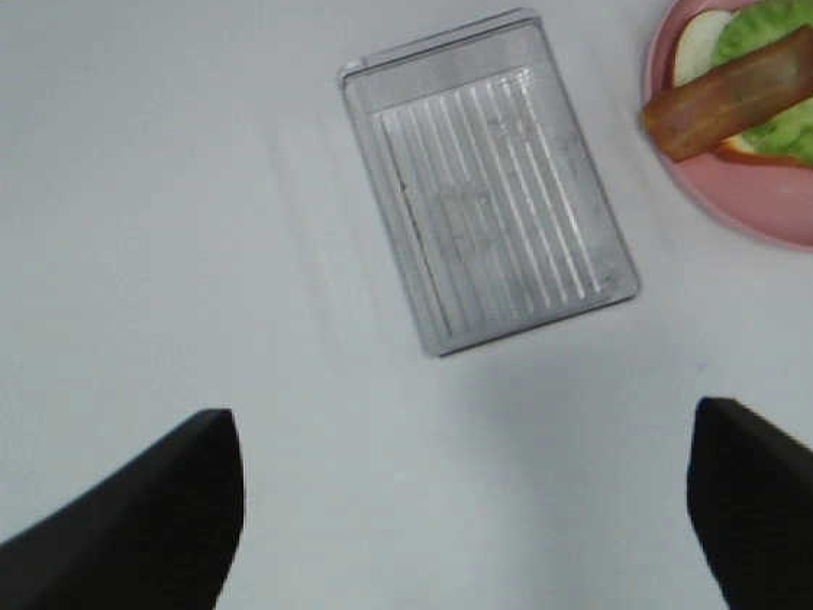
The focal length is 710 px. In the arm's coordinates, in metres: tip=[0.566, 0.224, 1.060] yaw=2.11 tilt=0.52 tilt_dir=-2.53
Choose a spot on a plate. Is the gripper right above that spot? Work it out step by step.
Plate: at (800, 209)
Spot straight below the gripper: (472, 400)
Offset right in the image ≈ 0.205 m
Offset up in the image ≈ 0.121 m
Image right, in the arm's axes = (cos(yaw), sin(yaw)) = (cos(2.11), sin(2.11)) = (-0.513, 0.858)
Image up, in the arm's axes = (-sin(yaw), cos(yaw)) = (-0.858, -0.513)
Move = offset right * image right + offset up * image up = 0.205 * (-0.513, 0.858) + 0.121 * (-0.858, -0.513) = (-0.209, 0.114) m
New position = tip + move = (0.566, 0.224) + (-0.209, 0.114) = (0.357, 0.338) m
Distance to move = sqrt((-0.209)^2 + 0.114^2) = 0.238 m
Lined up (within 0.02 m)? 0.238 >= 0.02, so no
